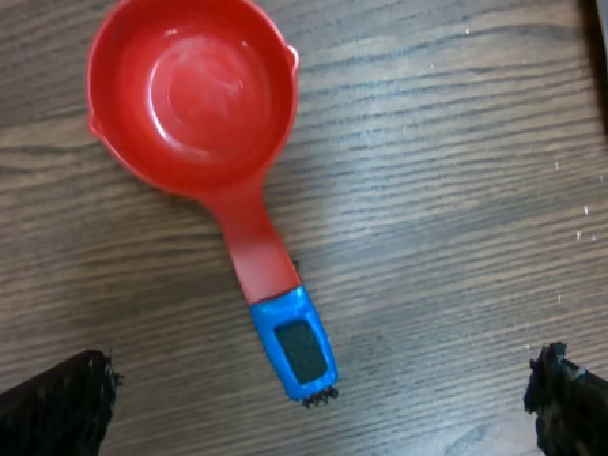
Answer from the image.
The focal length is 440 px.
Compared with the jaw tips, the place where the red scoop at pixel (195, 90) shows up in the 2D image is higher.
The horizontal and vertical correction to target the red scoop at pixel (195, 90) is 4.8 centimetres to the left and 4.4 centimetres up.
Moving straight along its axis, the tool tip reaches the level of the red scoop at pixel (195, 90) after 9.3 centimetres.
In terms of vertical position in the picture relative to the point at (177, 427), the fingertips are further up.
